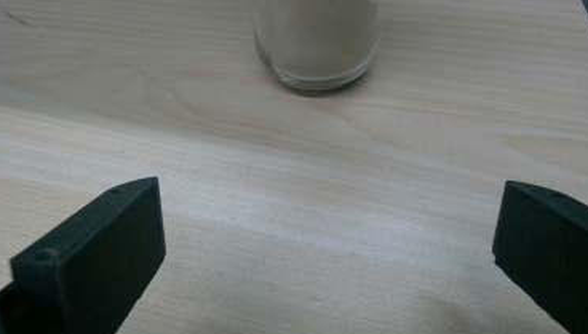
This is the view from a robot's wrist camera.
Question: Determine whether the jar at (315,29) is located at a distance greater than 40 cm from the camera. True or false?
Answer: False.

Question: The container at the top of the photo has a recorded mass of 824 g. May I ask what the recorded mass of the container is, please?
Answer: The recorded mass of the container is 824 g.

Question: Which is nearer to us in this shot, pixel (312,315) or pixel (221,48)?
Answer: pixel (312,315)

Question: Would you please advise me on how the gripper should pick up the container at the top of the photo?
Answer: Grip it gently but firmly around its sides and keep it upright, as it looks like it could be made of glass.

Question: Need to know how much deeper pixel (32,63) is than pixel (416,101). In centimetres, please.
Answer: 3.8

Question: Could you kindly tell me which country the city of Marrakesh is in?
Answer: Marrakesh is in Morocco.

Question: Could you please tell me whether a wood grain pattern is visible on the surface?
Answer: Yes, a wood grain pattern is visible on the surface.

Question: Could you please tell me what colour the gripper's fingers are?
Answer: The gripper's fingers are black, with a slightly greenish tint.

